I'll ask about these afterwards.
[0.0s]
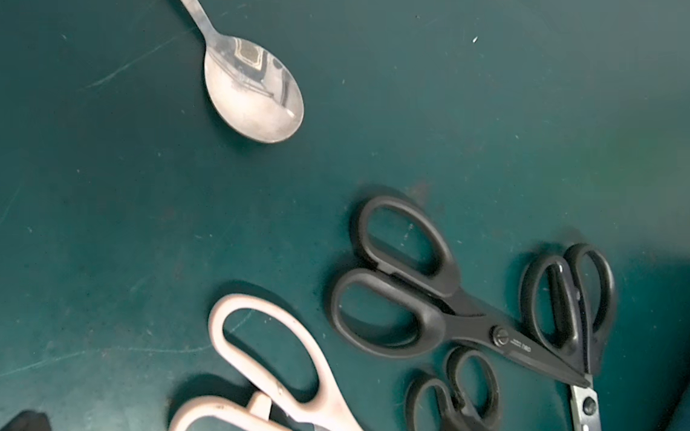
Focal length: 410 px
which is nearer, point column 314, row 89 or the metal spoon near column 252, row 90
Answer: The metal spoon near column 252, row 90
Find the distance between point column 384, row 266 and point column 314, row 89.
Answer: 8.6 centimetres
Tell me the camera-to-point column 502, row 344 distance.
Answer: 24.1 centimetres
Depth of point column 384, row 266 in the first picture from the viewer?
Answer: 20.5 centimetres
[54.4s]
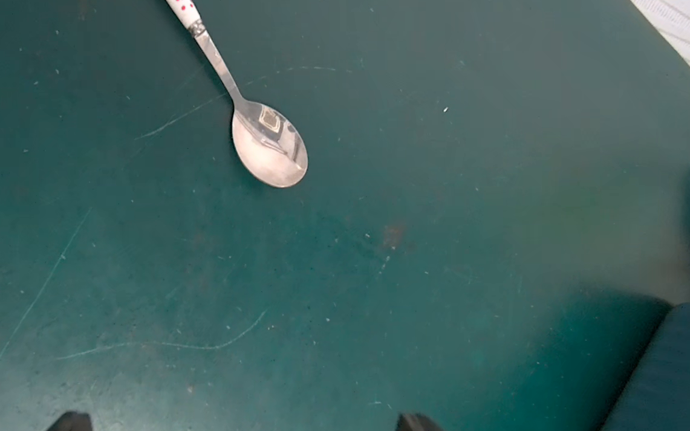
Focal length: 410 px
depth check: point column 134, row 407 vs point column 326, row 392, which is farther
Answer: Point column 326, row 392
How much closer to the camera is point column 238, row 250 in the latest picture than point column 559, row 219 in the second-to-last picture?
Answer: 6.8 centimetres
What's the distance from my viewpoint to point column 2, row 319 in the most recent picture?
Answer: 15.2 centimetres
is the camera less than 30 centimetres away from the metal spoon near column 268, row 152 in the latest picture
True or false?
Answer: True
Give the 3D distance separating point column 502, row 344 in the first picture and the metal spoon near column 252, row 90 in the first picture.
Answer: 17.9 centimetres
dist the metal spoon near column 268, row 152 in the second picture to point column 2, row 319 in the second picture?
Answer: 14.7 centimetres
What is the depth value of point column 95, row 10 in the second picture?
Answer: 17.9 centimetres
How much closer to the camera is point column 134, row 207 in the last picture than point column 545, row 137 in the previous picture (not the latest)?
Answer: 9.4 centimetres
